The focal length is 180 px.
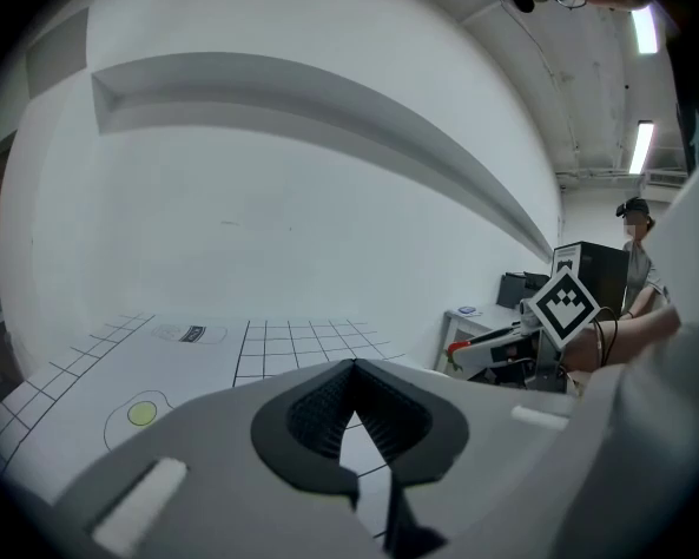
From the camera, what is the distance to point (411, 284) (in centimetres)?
72.9

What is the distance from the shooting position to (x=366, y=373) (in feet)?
0.306

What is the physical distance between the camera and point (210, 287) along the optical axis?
0.439 meters

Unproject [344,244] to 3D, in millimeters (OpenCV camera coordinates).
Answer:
(-16, -115, 577)

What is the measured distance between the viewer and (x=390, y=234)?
638 millimetres

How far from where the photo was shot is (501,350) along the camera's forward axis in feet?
0.553

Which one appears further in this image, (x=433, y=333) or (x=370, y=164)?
(x=433, y=333)

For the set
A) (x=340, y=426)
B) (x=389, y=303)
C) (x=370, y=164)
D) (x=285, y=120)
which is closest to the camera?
(x=340, y=426)

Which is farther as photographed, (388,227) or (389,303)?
(389,303)

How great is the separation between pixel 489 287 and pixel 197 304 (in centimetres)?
156.1

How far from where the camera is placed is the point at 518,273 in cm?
129.5

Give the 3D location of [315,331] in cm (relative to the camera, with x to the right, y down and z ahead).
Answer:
(-9.8, 15.0, 49.2)

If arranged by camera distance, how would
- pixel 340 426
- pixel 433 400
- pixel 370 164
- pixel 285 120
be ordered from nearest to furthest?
pixel 433 400
pixel 340 426
pixel 285 120
pixel 370 164

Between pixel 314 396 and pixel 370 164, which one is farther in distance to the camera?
pixel 370 164

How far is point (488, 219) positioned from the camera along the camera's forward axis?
0.909m

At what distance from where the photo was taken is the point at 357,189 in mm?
555

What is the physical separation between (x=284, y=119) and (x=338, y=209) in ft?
1.104

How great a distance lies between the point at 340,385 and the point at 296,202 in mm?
515

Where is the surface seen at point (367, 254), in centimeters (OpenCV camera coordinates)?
(6.2, -8.9, 61.6)

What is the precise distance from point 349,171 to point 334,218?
17.0 cm

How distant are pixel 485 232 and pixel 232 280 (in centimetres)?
128.6

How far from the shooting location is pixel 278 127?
0.418 metres

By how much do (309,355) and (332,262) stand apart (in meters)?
0.302
